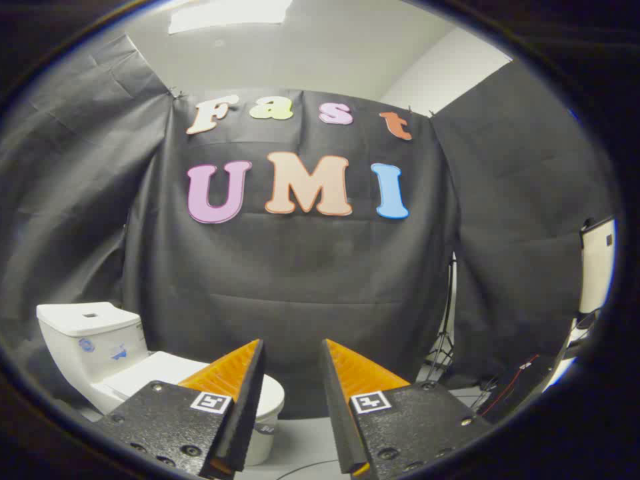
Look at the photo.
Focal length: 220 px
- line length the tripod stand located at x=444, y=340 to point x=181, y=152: 1828 mm
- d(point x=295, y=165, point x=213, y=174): 364 mm
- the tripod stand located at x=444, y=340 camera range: 950 mm
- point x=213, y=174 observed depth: 816 mm
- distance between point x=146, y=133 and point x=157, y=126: 100 mm
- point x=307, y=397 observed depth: 663 mm
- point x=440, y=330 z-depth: 933 mm
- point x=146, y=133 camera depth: 704 mm
